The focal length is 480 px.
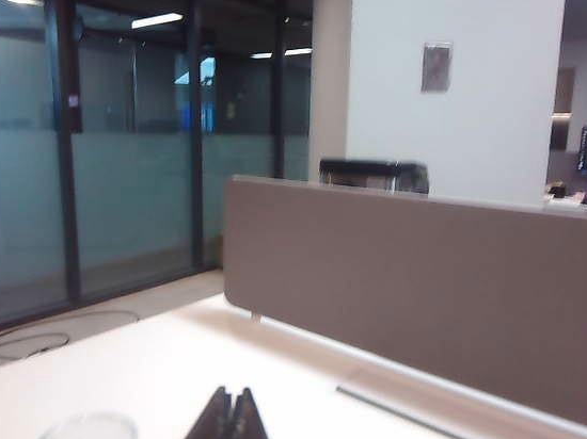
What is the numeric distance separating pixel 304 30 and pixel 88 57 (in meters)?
1.808

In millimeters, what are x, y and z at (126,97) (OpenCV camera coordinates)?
(-1113, -815, 3215)

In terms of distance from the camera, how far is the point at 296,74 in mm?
4033

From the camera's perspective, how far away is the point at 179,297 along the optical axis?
3308mm

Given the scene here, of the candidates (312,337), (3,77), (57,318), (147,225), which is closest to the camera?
(312,337)

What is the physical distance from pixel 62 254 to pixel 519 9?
2818 millimetres

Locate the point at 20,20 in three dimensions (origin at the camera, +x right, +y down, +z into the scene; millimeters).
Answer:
(-1527, -1115, 2688)

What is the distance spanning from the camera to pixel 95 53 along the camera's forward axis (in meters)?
3.030

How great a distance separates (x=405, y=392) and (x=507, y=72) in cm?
183.4

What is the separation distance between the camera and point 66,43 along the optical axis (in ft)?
9.467

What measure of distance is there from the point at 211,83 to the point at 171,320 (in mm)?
2813

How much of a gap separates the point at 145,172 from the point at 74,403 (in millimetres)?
2776

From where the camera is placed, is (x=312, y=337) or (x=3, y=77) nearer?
(x=312, y=337)

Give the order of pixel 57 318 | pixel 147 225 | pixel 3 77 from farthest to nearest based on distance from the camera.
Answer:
1. pixel 147 225
2. pixel 57 318
3. pixel 3 77

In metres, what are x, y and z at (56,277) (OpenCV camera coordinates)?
(-1.478, 0.362, 2.996)

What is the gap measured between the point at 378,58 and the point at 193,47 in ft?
5.541

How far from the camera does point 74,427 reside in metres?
0.481

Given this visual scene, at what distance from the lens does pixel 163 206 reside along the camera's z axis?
353.1cm

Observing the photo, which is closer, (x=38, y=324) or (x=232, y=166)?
(x=38, y=324)

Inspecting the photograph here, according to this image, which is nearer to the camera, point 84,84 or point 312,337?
point 312,337

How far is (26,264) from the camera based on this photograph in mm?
2847

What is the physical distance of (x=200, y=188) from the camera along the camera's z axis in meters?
3.679

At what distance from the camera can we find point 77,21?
2922mm
